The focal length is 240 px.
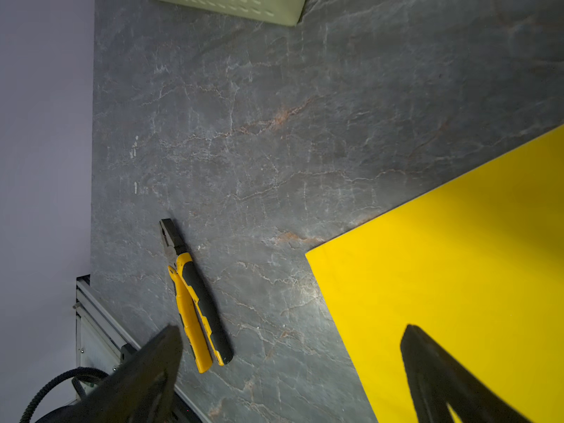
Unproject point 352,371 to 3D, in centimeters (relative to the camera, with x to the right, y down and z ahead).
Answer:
(5.7, 12.0, 19.3)

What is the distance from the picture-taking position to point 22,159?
41.4 centimetres

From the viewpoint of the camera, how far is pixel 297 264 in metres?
0.214

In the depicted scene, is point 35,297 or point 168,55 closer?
point 168,55

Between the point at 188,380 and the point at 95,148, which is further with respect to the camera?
the point at 95,148

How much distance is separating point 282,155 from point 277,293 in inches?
4.80

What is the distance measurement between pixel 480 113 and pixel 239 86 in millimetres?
197

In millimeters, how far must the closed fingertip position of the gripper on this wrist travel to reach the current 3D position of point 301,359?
147

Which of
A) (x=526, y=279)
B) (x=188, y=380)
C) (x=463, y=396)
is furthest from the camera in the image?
(x=188, y=380)

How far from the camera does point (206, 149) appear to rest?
0.884 ft

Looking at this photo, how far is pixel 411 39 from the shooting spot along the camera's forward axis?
0.489ft

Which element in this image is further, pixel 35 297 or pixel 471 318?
pixel 35 297

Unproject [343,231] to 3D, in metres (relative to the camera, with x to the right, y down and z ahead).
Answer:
(0.049, 0.015, 0.187)

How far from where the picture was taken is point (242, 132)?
23.7 centimetres

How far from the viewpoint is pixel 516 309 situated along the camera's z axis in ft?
0.429

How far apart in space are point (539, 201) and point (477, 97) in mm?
63

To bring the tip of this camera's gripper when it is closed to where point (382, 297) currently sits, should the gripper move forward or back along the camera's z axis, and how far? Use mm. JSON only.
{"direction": "forward", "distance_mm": 77}

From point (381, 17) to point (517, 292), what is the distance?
0.182m

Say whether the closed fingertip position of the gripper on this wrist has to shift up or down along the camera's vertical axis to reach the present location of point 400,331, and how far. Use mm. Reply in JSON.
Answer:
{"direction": "down", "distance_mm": 32}

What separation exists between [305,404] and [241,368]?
0.259ft

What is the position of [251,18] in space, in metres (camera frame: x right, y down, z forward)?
(-0.028, -0.168, 0.216)

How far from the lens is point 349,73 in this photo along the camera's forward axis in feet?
0.567

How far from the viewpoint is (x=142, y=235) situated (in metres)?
0.367

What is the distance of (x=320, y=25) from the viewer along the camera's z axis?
18.2 centimetres

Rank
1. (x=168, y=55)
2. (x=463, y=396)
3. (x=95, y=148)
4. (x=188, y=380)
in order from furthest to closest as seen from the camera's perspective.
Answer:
(x=95, y=148), (x=188, y=380), (x=168, y=55), (x=463, y=396)

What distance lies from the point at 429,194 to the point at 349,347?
12.6 centimetres

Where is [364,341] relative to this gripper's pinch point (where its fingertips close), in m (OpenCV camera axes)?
(0.061, 0.046, 0.087)
